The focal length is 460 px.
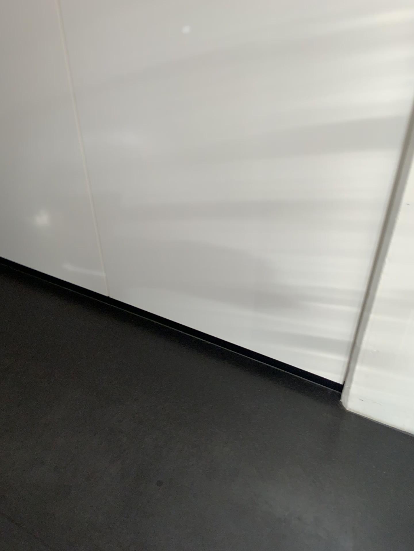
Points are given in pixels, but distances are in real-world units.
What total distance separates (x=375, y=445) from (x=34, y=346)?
1.43 m

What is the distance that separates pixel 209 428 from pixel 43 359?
779mm

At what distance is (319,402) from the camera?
1.75 metres

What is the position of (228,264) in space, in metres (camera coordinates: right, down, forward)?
(0.08, -0.03, 1.69)

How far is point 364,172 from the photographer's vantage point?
127 centimetres

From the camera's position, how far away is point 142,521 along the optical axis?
1.39 meters

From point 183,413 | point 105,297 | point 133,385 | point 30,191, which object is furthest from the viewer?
point 105,297

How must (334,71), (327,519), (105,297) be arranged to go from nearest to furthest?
1. (334,71)
2. (327,519)
3. (105,297)

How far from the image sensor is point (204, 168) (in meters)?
1.52

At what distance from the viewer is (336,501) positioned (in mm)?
1443

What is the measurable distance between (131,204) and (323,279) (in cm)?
78

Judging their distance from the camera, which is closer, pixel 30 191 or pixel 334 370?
pixel 334 370

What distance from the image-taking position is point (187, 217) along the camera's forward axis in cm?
167

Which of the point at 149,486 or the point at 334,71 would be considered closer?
the point at 334,71

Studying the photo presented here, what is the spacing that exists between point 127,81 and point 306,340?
110 centimetres

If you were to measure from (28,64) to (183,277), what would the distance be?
3.17 ft

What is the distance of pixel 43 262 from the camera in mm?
2285

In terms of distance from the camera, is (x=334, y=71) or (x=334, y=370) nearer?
(x=334, y=71)

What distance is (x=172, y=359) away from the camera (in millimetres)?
1943

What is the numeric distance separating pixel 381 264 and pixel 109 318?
1.29 metres

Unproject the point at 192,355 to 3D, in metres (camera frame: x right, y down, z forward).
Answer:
(-0.07, 0.35, 1.96)

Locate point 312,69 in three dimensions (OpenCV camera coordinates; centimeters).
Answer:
(27, -53, 119)

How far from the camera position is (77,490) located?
1.47 metres
